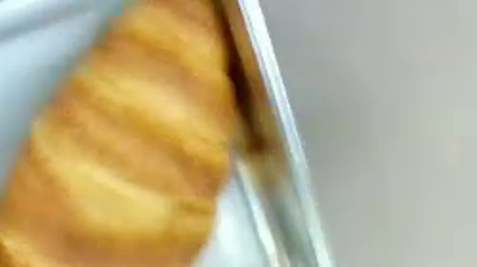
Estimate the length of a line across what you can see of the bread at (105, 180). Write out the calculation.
True size ≈ 6.3 cm
Edges: (25, 144), (211, 229)
Apparent size = √((211 - 25)² + (229 - 144)²) = 205 px
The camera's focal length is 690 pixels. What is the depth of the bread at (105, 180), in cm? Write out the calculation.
Distance from the camera = focal length × true size / apparent size = 690 × 6.3 / 205 = 21.2 cm
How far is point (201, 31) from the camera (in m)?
0.199
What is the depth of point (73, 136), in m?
0.197
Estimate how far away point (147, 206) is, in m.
0.201
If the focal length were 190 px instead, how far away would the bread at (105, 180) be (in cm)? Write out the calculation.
Distance from the camera = focal length × true size / apparent size = 190 × 6.3 / 205 = 5.8 cm
